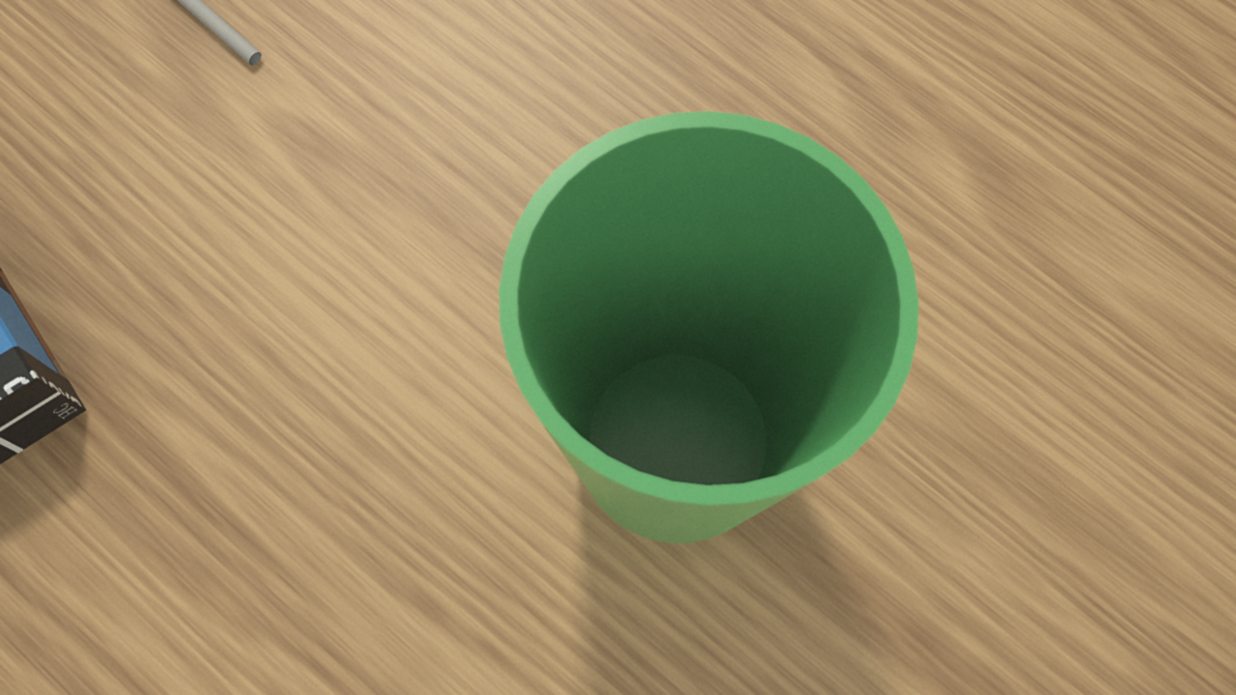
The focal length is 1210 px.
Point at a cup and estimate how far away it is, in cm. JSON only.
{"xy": [706, 318], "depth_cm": 27.1}
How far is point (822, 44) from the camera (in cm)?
32.4
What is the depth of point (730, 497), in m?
0.186
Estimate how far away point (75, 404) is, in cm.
28.4
